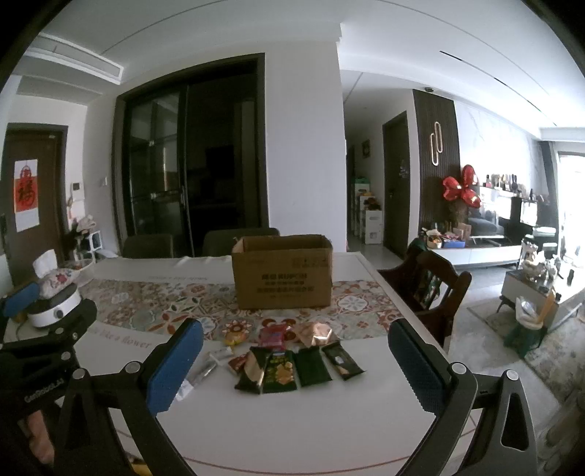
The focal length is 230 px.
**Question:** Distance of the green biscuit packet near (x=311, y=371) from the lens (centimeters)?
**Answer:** 32.4 cm.

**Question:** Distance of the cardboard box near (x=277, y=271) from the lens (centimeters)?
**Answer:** 50.1 cm.

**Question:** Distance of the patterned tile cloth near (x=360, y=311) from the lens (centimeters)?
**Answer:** 50.7 cm.

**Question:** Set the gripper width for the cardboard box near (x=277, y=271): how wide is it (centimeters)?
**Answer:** 22.3 cm.

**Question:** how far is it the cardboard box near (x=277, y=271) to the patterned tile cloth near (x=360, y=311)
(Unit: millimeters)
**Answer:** 217 mm.

